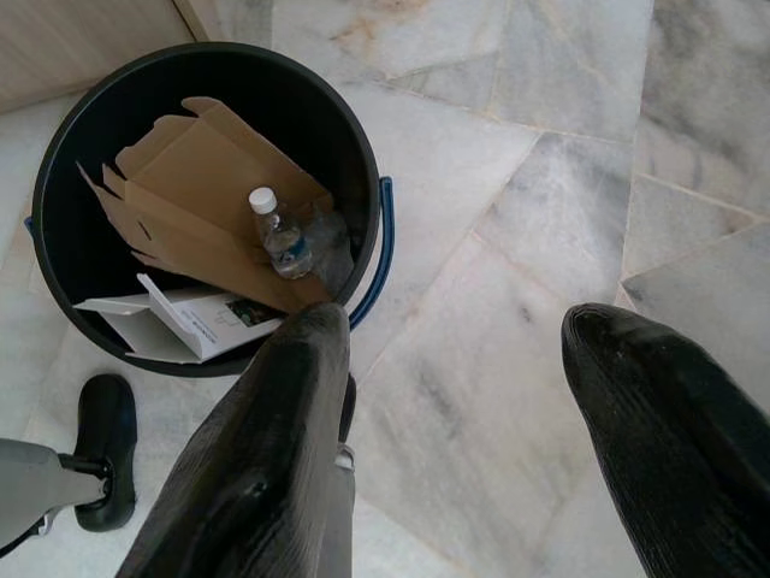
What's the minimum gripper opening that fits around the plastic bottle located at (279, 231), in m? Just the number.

0.047

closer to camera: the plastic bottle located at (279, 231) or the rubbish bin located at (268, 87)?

rubbish bin

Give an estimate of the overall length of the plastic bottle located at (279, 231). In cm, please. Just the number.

12.0

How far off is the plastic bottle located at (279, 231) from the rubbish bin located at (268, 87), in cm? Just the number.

16.6

